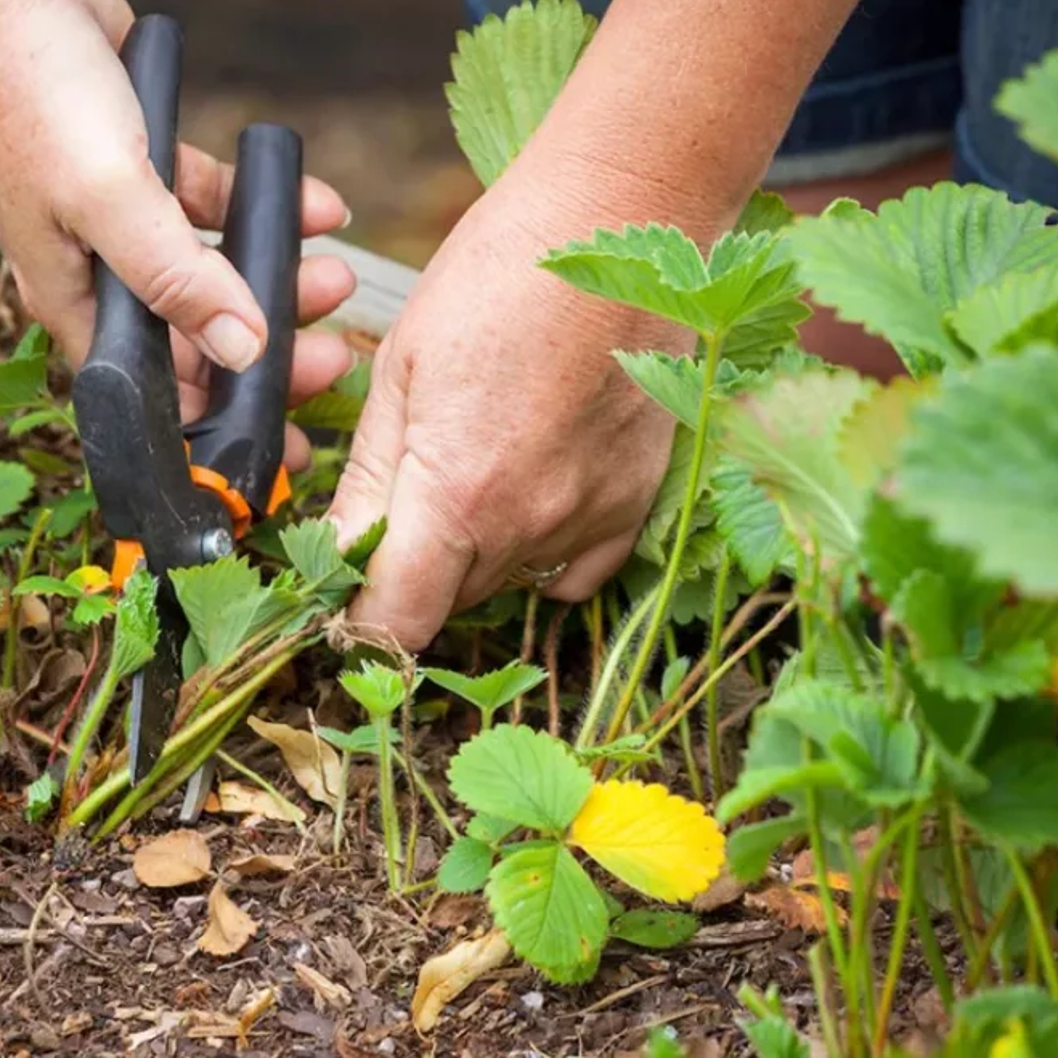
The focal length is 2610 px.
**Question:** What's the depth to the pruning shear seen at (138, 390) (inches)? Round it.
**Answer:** 26 in

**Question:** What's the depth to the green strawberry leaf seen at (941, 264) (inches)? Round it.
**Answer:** 22 in

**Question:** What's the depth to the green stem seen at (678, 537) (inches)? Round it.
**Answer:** 25 in

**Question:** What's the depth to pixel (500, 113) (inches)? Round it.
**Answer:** 29 in

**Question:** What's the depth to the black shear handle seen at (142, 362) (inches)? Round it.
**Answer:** 26 in

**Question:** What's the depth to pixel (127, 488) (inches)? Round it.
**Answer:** 26 in

